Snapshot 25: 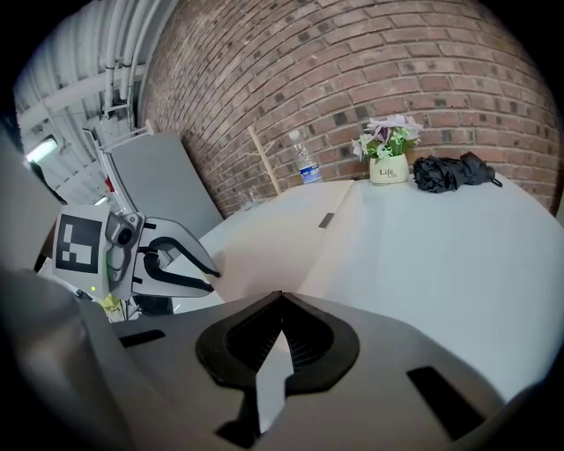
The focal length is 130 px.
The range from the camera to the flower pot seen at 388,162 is 29.3 cm.
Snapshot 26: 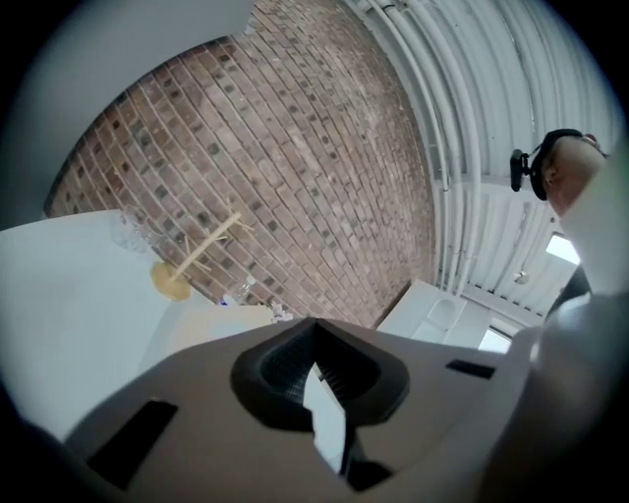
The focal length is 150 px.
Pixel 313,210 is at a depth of 66.1 cm.
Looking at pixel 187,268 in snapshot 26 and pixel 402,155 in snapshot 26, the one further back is pixel 402,155 in snapshot 26.
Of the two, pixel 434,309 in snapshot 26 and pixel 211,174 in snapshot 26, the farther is pixel 434,309 in snapshot 26.
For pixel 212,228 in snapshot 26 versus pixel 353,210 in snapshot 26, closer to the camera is pixel 212,228 in snapshot 26.
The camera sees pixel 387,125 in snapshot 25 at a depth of 23.5 cm.
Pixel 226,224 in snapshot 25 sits 64.2 cm from the camera.
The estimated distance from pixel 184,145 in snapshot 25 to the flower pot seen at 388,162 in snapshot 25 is 133.5 cm.
